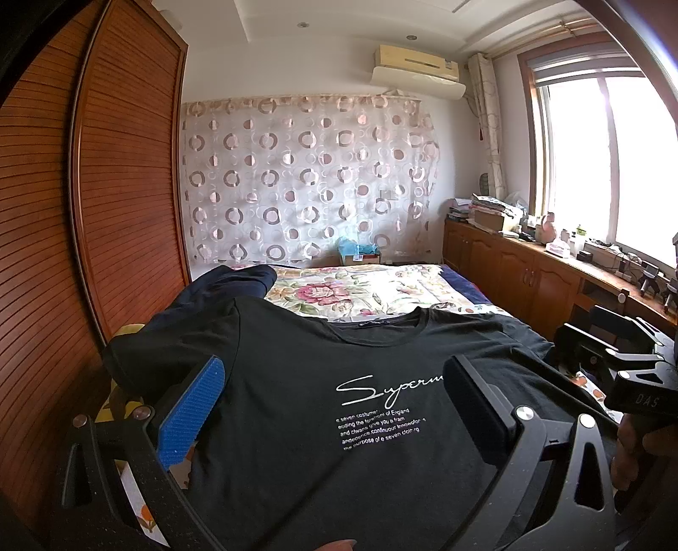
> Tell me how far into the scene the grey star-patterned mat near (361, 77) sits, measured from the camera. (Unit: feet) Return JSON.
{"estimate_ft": null}
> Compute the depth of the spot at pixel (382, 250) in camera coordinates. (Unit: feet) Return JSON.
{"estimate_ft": 7.2}
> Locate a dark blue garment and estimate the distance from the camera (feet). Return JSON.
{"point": [228, 283], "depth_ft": 1.3}
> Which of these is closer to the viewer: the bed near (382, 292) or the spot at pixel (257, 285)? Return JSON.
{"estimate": "spot at pixel (257, 285)"}
